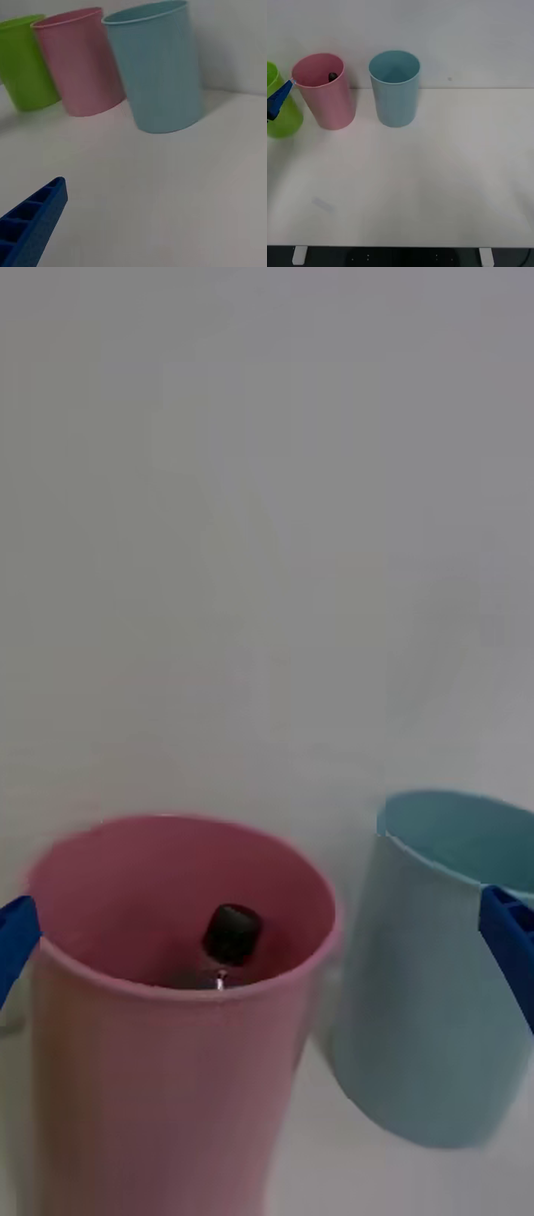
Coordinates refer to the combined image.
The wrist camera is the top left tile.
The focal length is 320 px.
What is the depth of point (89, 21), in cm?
63.3
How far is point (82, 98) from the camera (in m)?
0.695
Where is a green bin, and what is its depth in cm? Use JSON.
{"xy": [22, 62], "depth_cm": 76.0}
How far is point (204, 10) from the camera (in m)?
0.618
